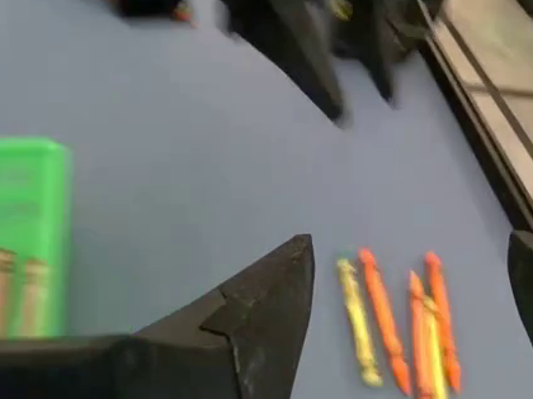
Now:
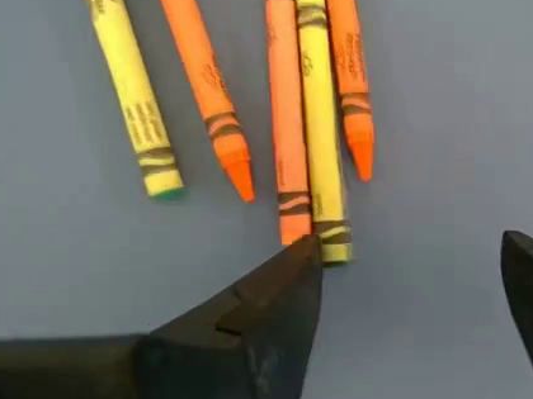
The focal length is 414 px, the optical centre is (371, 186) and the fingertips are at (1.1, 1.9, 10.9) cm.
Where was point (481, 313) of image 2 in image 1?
out of view
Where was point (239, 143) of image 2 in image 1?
[403, 365]
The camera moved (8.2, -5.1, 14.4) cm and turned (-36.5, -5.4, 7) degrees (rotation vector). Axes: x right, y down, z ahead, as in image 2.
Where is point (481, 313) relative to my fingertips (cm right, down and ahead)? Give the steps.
In image 1: out of view, so can't triangulate
Depth ~ 12.6 cm
Right of the camera = (x - centre x) * depth / focal length = (481 - 371) * 12.6 / 414 = 3.3 cm
Down from the camera = (y - centre y) * depth / focal length = (313 - 186) * 12.6 / 414 = 3.9 cm
From the fingertips = (right, down, depth) - fingertips = (3.3, 3.9, 12.6) - (1.1, 1.9, 10.9) = (2.2, 2.0, 1.7) cm
Between the fingers? no
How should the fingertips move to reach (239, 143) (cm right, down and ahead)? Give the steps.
In image 1: (403, 365)
Lens distortion: small
With the camera's turn undone = (403, 365) rotated by (36.5, 5.4, -7) degrees = (446, 83)
Disparity in x = 446 - 239 = 207 px
Pixels from centre = 446 - 371 = 75 px
Depth = (focal length * move right - pixels from centre * move ahead) / disparity = (414 * 8.2 - 75 * 14.4) / 207 = (3394.8 - 1080) / 207 = 2314.8 / 207 = 11.2 cm
Right of the camera = (x - centre x) * depth / focal length = (239 - 371) * 11.2 / 414 = -3.6 cm
Down from the camera = (y - centre y) * depth / focal length = (143 - 186) * 11.2 / 414 = -1.2 cm
From the fingertips = (right, down, depth) - fingertips = (-3.6, -1.2, 11.2) - (1.1, 1.9, 10.9) = (-4.7, -3.1, 0.3) cm
Between the fingers? no
